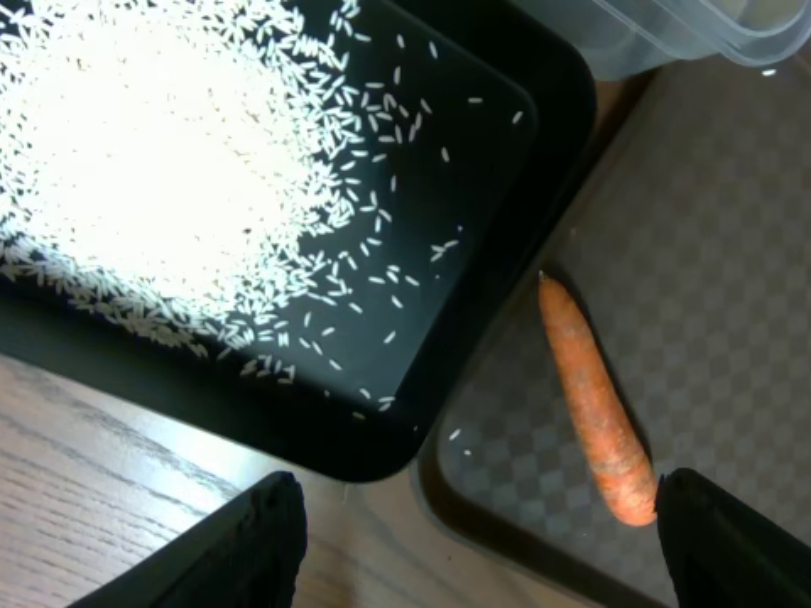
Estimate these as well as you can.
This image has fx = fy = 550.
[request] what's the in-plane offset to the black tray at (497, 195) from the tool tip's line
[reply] Right 0.009 meters; up 0.008 meters.
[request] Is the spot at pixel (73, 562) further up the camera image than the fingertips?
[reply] No.
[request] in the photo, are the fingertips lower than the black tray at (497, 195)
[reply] Yes.
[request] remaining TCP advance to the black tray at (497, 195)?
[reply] 0.169 meters.
